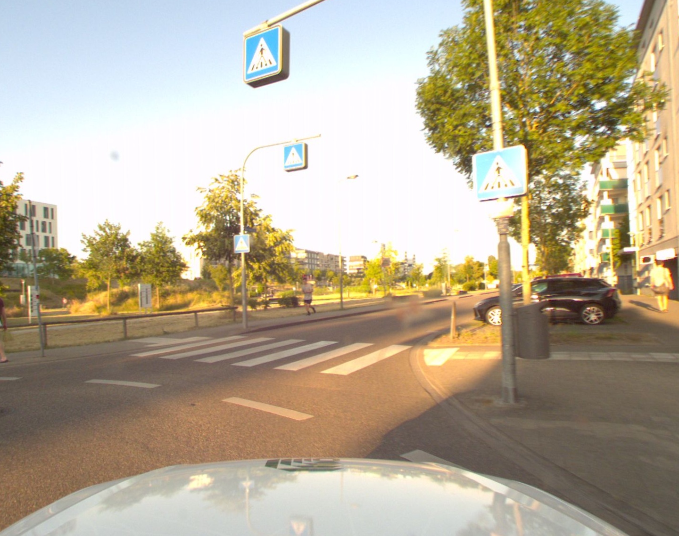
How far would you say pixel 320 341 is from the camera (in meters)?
12.3

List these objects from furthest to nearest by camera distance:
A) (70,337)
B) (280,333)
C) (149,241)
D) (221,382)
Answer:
(149,241) > (70,337) > (280,333) > (221,382)

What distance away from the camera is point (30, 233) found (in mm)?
10158

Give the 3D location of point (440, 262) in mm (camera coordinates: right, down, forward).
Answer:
(15635, -850, 76039)

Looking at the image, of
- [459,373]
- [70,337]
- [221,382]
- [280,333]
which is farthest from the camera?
[70,337]

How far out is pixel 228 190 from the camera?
1978cm

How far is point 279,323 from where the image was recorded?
55.0 feet

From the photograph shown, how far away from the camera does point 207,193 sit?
19.9 metres

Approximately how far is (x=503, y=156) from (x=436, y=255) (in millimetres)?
72482

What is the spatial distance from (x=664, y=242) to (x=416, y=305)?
14.3 meters

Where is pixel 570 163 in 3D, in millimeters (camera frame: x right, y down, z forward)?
(5138, -2336, 11067)

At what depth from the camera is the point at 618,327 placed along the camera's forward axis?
13182mm

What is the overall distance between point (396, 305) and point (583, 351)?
65.9 feet

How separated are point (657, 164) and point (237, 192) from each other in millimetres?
25150

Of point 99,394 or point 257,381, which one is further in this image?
point 257,381

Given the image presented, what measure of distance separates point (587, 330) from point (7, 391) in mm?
13294

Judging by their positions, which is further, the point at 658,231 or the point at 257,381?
the point at 658,231

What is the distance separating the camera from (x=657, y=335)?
11.1 meters

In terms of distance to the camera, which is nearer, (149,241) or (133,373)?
(133,373)

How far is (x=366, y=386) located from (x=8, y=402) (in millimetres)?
5107

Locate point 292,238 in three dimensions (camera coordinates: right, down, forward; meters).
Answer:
(-3.58, -2.04, 32.54)

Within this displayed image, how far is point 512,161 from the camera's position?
597 cm

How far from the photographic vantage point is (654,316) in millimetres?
16261
